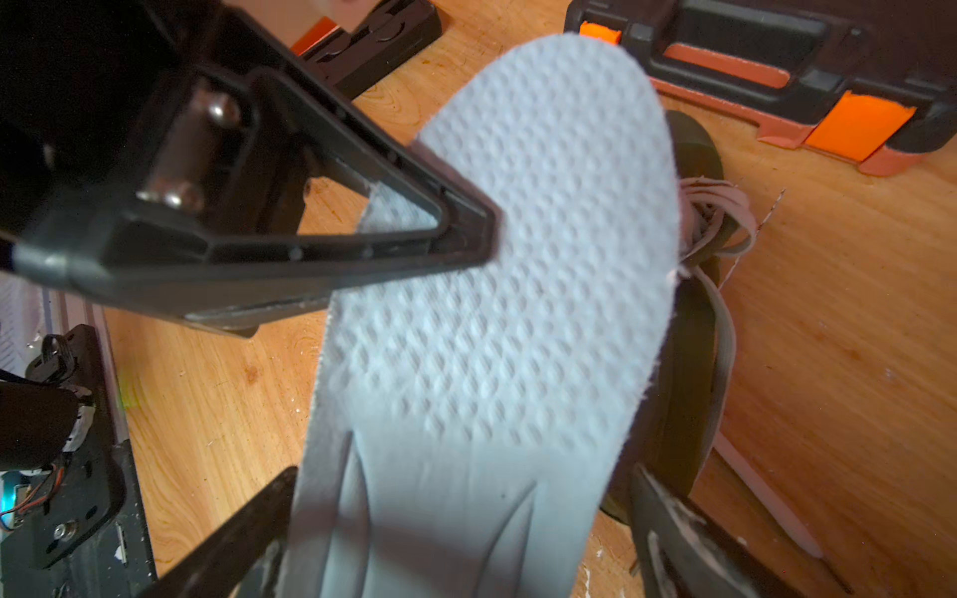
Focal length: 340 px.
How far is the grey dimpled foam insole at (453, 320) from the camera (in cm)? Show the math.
Actual span ~ 8.1 cm
Endpoints: (332, 298), (655, 358)
Apparent span = sqrt((655 - 332)**2 + (358 - 298)**2) = 329 px
Distance = focal length * actual span / apparent span = 340 * 8.1 / 329 = 8.4 cm
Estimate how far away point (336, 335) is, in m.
0.08
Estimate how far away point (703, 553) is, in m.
0.07
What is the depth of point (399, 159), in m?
0.09
